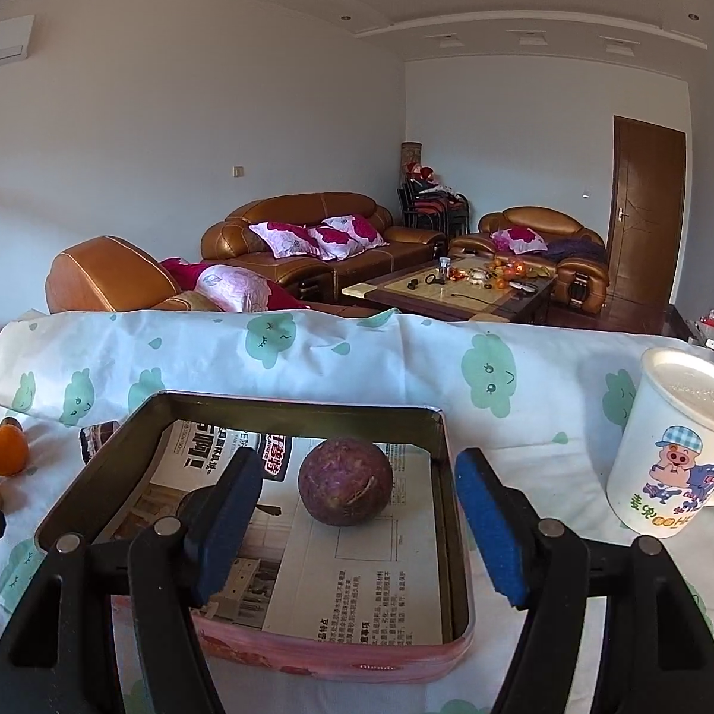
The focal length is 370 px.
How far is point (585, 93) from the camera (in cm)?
260.8
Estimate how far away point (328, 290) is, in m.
2.288
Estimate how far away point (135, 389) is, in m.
0.280
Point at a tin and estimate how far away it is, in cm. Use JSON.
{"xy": [161, 443], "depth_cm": 23.5}
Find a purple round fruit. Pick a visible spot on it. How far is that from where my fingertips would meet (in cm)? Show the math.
Where the fingertips would meet: pixel (359, 459), depth ~ 12.9 cm
Purple round fruit: pixel (344, 482), depth ~ 16.6 cm
Forward = object depth - fingertip depth = 16.6 - 12.9 = 3.7 cm
Right of the fingertips ~ -0.7 cm
Down from the fingertips ~ 2.2 cm
Straight-line distance = sqrt(forward**2 + right**2 + down**2) = sqrt(3.7**2 + (-0.7)**2 + 2.2**2) = 4.4 cm
